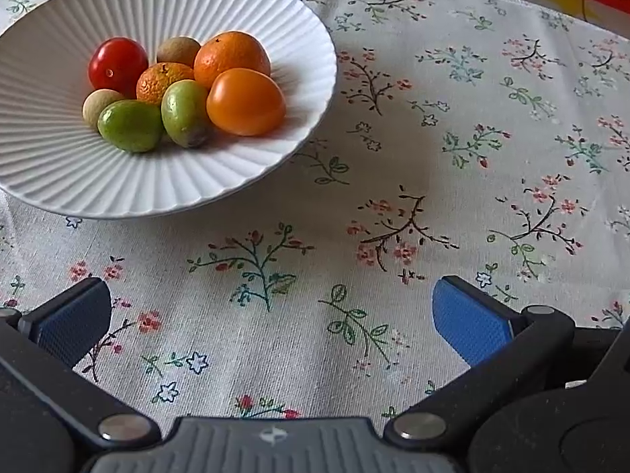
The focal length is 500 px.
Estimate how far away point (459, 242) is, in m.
0.237
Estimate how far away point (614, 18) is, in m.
0.997
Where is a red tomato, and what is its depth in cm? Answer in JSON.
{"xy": [120, 60], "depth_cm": 26.6}
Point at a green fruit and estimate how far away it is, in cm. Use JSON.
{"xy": [131, 124], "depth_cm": 24.2}
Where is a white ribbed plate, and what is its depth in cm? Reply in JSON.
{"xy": [27, 136], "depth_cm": 24.1}
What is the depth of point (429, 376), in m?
0.193
